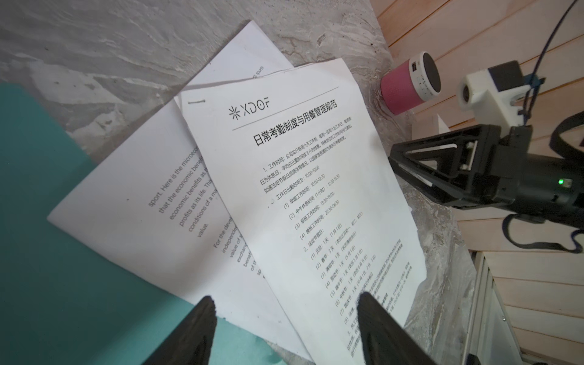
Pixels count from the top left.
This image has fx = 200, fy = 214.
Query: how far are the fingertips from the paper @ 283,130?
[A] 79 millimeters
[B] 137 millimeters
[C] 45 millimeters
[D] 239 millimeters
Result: B
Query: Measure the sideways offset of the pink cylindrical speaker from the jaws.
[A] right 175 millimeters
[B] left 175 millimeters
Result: A
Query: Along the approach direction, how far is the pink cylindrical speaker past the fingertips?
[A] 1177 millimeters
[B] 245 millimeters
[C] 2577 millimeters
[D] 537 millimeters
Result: B
